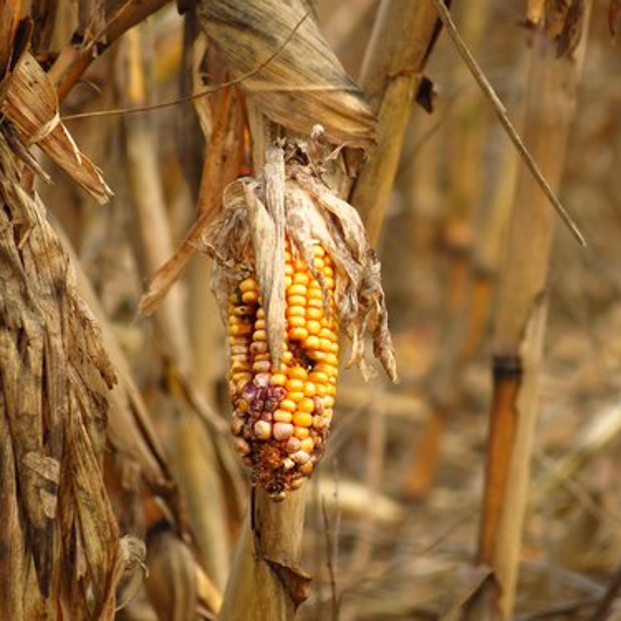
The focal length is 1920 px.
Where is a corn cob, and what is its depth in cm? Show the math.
Pixel: (287, 381)
Endpoints: (274, 494), (290, 245)
Size in the image = √((290 − 274)² + (494 − 245)²) = 250 px
Actual size ≈ 13.3 cm
Distance = focal length × actual size / size in the image = 1920 × 13.3 / 250 = 102.1 cm
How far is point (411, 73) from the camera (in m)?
1.169
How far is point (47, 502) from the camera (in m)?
1.122
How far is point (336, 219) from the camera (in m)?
1.069
